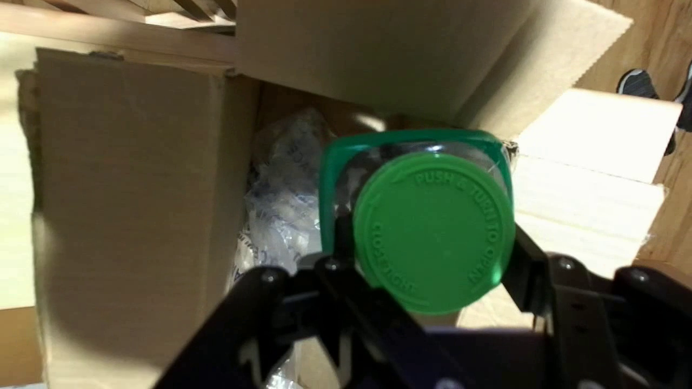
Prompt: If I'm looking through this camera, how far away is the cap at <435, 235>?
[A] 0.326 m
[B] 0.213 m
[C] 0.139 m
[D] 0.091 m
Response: C

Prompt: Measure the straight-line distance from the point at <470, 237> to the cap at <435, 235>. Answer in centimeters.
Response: 1.2 cm

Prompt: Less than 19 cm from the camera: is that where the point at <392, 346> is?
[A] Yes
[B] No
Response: A

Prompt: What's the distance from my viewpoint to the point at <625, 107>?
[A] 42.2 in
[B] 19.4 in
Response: B

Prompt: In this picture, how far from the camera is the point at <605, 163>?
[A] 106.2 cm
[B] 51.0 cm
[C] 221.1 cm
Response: B

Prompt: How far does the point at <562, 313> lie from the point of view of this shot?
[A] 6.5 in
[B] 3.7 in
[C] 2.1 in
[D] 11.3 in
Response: B

